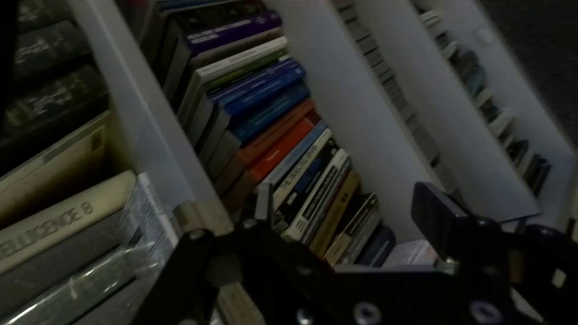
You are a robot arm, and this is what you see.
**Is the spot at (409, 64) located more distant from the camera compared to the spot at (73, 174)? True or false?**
True

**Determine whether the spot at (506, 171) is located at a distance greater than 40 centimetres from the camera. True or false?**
True

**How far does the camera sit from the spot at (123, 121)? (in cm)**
Close to 38.0 centimetres.

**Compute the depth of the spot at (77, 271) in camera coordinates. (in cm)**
It's 34.4 centimetres away.

